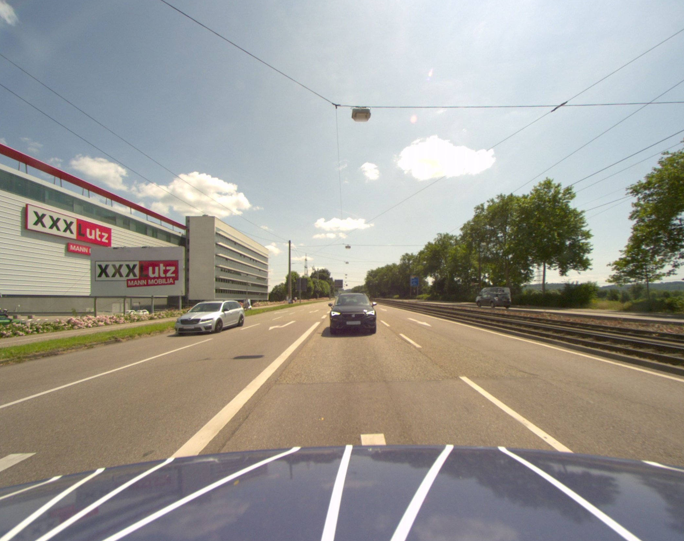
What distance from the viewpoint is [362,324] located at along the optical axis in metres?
11.4

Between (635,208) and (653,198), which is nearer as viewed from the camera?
(653,198)

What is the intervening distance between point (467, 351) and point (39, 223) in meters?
76.3

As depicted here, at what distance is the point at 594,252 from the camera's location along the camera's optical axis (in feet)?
116

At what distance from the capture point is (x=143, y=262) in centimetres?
2607

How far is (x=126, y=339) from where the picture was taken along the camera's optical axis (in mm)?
11731

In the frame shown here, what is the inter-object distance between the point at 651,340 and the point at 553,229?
3018cm

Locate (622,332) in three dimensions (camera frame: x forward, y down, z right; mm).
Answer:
(12162, 2651, 11990)

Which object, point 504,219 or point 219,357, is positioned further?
point 504,219

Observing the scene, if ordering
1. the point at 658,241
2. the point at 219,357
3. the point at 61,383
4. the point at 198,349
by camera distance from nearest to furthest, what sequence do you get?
the point at 61,383 < the point at 219,357 < the point at 198,349 < the point at 658,241

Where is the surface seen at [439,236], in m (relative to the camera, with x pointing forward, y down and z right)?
(74.12, -8.14, 24.38)

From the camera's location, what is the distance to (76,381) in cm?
631

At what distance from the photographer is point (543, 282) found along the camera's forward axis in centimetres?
3951

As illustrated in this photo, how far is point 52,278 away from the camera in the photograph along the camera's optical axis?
58.3 meters

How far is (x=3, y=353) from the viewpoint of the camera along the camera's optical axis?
872 cm

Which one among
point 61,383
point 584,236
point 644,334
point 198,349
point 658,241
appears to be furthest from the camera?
point 584,236

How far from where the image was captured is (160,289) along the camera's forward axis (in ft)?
84.7

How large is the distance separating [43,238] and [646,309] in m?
88.5

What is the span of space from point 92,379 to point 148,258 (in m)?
22.8

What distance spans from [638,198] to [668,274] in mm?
7432

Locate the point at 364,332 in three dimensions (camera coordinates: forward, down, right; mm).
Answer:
(12912, 2783, 1003)

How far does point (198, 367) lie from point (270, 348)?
2.60 m

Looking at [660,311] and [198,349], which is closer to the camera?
[198,349]
